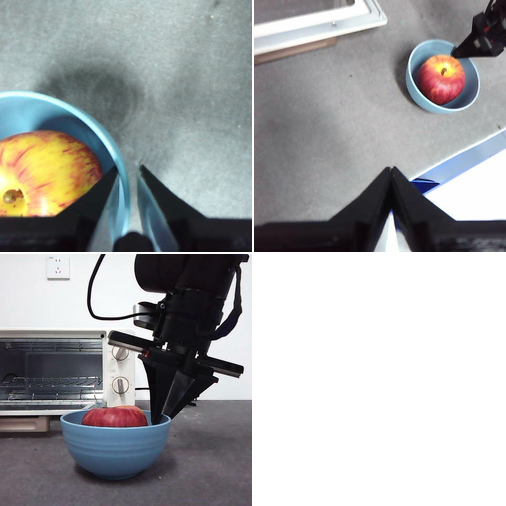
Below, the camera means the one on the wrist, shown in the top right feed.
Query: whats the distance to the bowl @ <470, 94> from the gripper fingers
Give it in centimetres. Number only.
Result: 28.6
